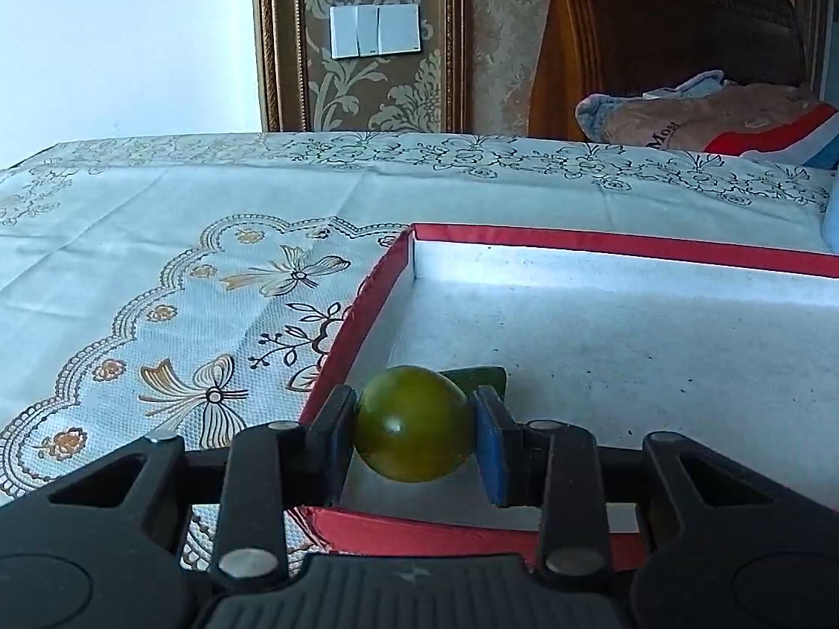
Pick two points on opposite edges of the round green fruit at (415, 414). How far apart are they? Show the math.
Actual span: about 3.0 cm
Edges: (410, 481), (420, 367)
Apparent span = sqrt((420 - 410)^2 + (481 - 367)^2) = 114 px
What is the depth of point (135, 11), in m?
0.718
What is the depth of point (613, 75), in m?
1.165
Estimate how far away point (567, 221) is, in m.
0.400
